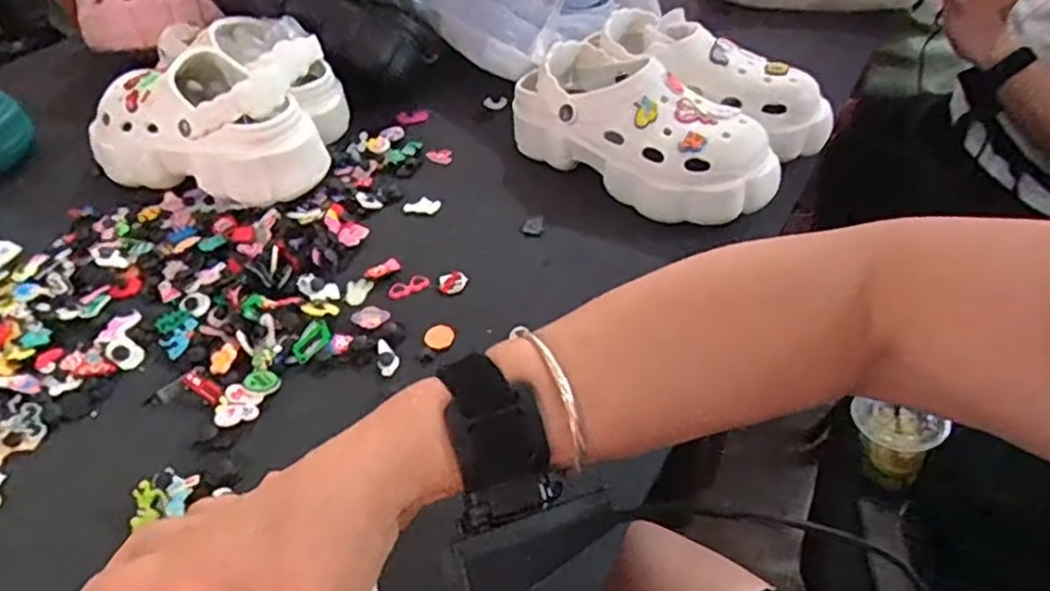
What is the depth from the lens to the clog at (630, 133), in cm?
65.8
